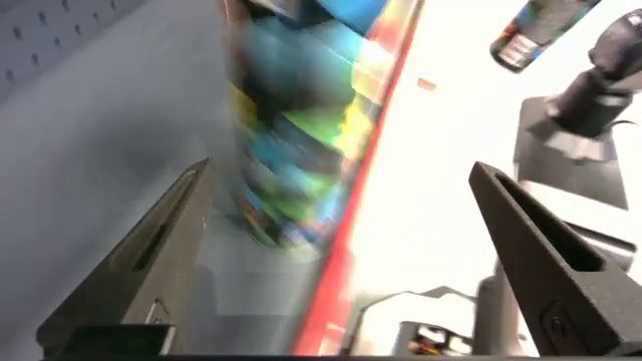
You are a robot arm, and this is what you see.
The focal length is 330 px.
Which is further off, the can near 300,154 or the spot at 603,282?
the can near 300,154
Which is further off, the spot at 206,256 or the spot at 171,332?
the spot at 206,256
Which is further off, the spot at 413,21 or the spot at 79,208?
the spot at 413,21
